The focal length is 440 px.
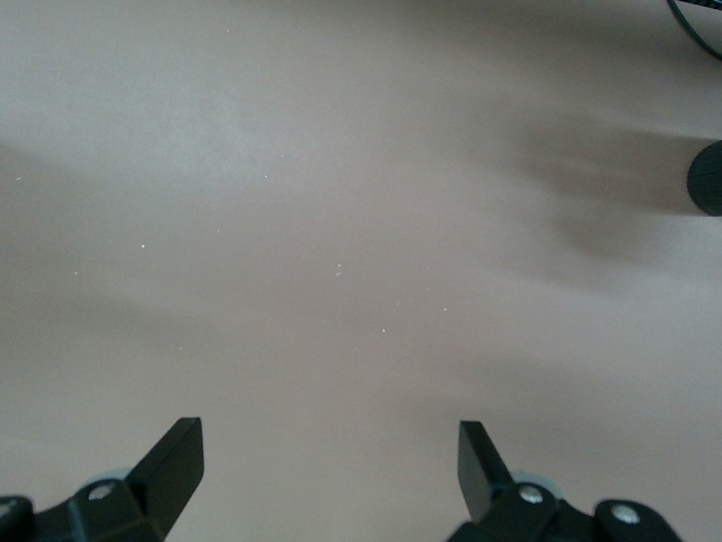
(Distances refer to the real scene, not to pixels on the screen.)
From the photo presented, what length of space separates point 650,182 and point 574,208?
100mm

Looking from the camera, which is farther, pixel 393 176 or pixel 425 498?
pixel 425 498

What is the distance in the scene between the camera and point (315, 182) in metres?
0.565

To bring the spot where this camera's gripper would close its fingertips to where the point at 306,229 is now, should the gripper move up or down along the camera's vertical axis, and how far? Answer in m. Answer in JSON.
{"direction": "up", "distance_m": 0.116}

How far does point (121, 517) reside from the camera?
9.8 cm

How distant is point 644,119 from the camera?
542mm

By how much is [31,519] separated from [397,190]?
504 millimetres

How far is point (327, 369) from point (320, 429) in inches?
3.39

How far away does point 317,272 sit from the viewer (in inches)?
22.73

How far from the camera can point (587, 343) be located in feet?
1.886

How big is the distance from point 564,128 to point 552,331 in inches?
10.28

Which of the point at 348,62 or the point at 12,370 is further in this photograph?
the point at 12,370

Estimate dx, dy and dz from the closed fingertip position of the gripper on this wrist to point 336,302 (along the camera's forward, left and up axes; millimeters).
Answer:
(417, 25, 21)

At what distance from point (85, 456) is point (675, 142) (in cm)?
90.1

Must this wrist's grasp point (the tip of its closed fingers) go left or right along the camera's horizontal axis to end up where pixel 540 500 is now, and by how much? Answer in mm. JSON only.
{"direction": "right", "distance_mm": 52}

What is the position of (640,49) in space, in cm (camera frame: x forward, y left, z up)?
(53.3, -34.1, 27.6)

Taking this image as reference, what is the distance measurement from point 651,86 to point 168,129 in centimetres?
61.4

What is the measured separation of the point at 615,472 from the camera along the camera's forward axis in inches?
23.31

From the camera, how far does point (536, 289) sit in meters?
0.570

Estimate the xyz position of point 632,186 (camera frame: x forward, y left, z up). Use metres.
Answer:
(0.551, -0.342, 0.109)

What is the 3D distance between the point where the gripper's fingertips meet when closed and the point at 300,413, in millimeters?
462

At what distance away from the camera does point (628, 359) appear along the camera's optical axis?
57.5 centimetres

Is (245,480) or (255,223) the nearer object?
(255,223)

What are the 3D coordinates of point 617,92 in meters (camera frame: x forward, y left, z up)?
(0.540, -0.317, 0.226)

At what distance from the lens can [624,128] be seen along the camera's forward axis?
544mm
